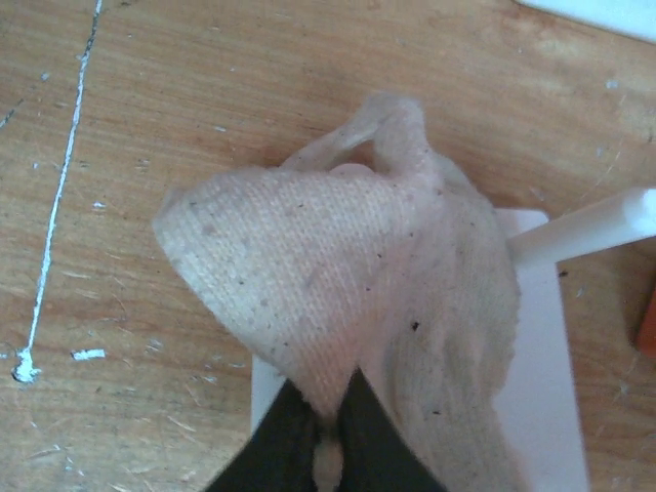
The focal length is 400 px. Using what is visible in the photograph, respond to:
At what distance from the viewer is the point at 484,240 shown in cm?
13.8

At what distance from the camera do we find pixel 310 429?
0.224ft

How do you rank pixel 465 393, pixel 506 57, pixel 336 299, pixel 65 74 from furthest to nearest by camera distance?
pixel 506 57 > pixel 65 74 > pixel 465 393 > pixel 336 299

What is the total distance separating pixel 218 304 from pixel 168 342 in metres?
0.082

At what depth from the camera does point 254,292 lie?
0.229 feet

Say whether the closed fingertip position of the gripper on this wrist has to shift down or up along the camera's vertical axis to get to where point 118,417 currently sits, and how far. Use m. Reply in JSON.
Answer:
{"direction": "down", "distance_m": 0.025}

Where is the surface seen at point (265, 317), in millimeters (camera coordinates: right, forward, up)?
(-10, 70, -13)

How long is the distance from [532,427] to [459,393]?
0.038 m

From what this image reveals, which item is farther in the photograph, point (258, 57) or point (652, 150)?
point (652, 150)

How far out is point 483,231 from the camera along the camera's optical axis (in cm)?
14.0

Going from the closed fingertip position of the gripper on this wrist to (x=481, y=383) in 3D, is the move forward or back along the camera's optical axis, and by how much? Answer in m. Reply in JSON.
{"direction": "forward", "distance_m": 0.038}

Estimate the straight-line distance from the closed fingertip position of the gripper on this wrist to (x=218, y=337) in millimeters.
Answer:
63

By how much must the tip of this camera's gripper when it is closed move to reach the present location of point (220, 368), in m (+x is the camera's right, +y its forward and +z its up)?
(-0.038, 0.046, -0.011)

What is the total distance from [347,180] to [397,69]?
0.454ft

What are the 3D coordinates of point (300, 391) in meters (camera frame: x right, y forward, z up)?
(-0.004, 0.072, -0.027)

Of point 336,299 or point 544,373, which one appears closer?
point 336,299

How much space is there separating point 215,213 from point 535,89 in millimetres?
195

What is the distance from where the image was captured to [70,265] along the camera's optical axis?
0.461 feet

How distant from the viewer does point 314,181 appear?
71mm

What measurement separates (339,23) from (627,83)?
0.526 feet

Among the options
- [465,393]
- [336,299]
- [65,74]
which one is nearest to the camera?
[336,299]

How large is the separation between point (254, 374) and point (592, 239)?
103mm

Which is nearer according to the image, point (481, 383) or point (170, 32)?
point (481, 383)

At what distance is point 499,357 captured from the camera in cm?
14.0

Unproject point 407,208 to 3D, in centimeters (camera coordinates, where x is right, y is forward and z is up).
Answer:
(1.6, 7.6, 0.7)

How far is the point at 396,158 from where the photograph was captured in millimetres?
88

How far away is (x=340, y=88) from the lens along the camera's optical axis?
179 millimetres
